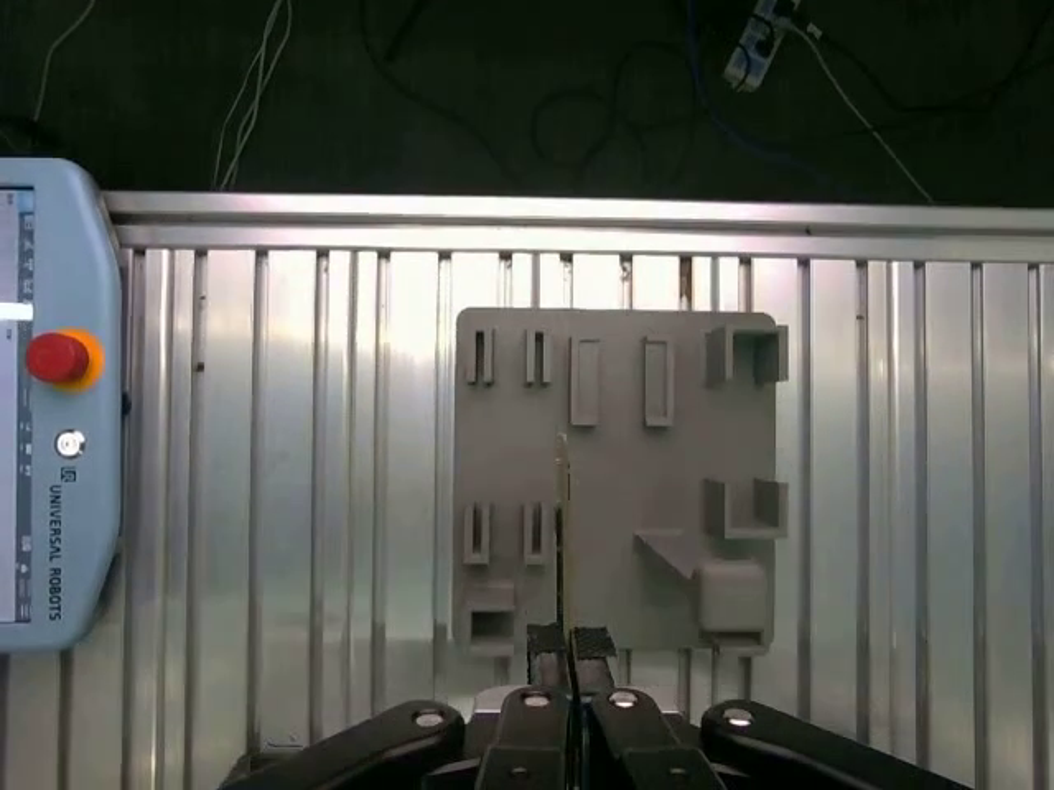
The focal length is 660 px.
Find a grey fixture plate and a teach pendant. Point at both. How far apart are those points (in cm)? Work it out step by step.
Grey fixture plate: pixel (659, 478), depth ~ 41.9 cm
Teach pendant: pixel (58, 413), depth ~ 38.4 cm
Offset across the image ~ 36.6 cm
Depth offset = 41.9 - 38.4 = 3.5 cm
Total distance = sqrt(offset across the image**2 + depth offset**2) = sqrt(36.6**2 + 3.5**2) = 36.8 cm
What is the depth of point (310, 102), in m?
1.263
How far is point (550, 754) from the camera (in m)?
0.094
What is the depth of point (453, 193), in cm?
126.1
